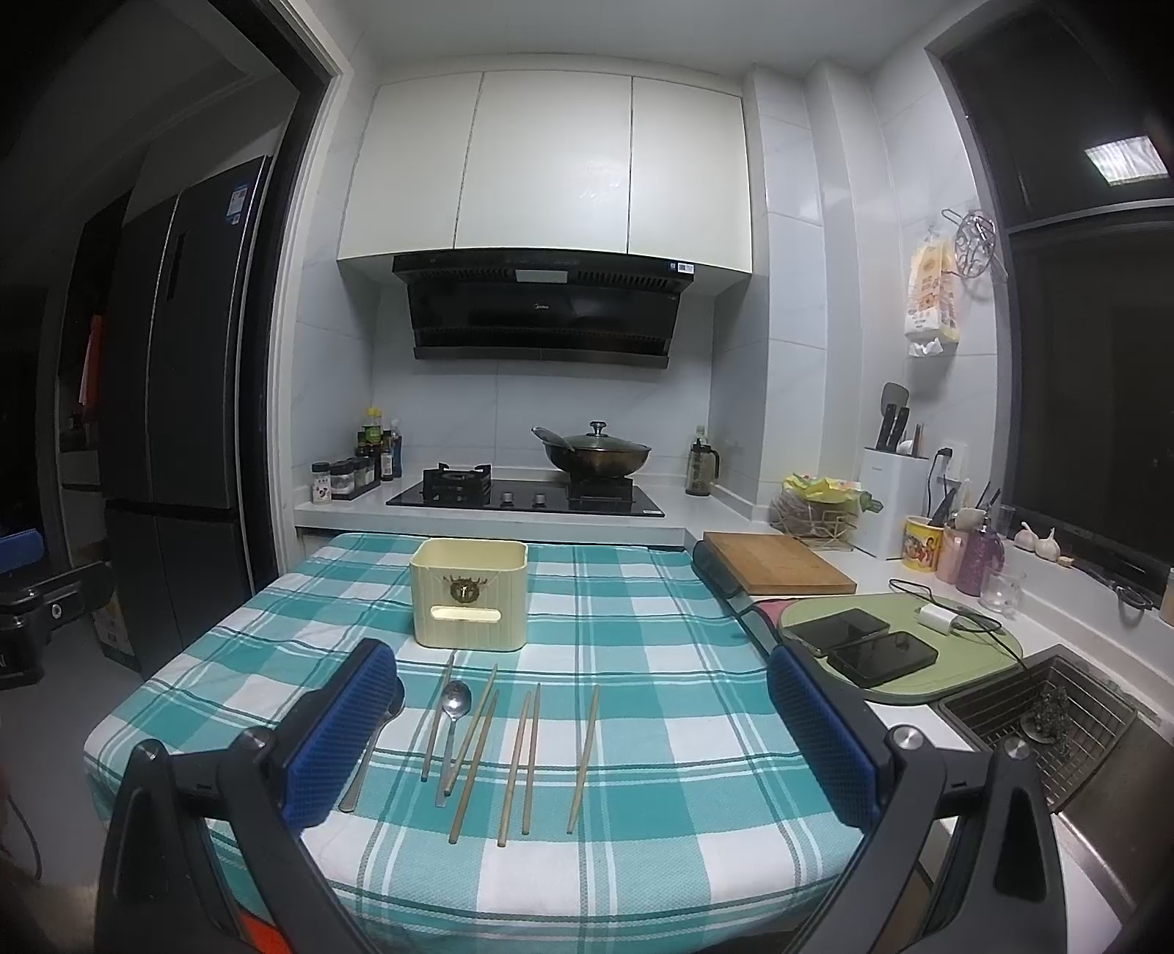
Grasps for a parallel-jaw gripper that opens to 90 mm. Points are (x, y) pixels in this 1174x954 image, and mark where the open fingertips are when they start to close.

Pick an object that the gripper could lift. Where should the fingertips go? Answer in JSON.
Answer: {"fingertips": [[432, 703], [478, 701]]}

